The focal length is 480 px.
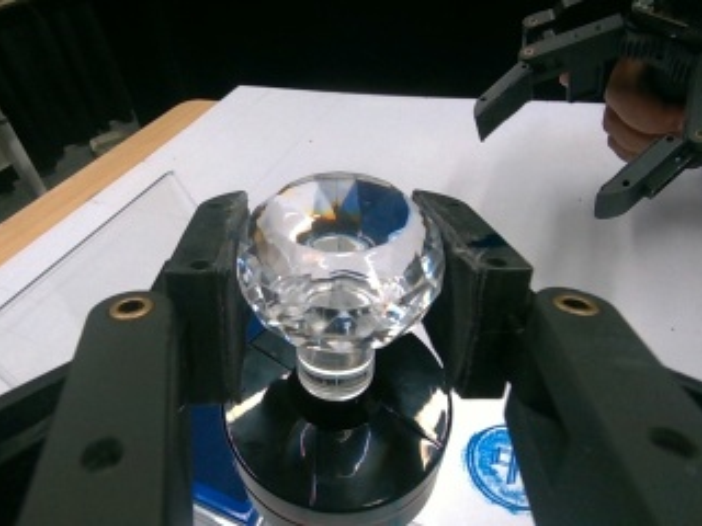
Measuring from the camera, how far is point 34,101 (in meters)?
1.85

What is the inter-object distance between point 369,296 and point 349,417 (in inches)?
1.49

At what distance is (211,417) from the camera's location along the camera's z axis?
231 mm

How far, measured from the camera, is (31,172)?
1.52 meters

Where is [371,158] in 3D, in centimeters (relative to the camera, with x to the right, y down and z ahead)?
(1.8, -9.7, 44.7)

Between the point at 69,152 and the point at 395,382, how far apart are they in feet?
7.90

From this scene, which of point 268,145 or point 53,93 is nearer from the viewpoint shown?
point 268,145

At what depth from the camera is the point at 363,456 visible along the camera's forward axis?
0.10m

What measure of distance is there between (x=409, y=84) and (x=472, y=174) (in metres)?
0.56

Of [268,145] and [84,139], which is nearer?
[268,145]

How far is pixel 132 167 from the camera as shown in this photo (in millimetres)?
473

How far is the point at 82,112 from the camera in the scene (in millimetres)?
2072

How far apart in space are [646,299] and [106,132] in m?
2.43

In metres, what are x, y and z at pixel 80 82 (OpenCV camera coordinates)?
(-1.223, -0.818, 2.032)

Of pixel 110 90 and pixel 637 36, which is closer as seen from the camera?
pixel 637 36

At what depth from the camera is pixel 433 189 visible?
40.1 cm

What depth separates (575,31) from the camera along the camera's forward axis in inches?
10.24

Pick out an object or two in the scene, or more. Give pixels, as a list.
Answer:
- faceted clear knob (338, 257)
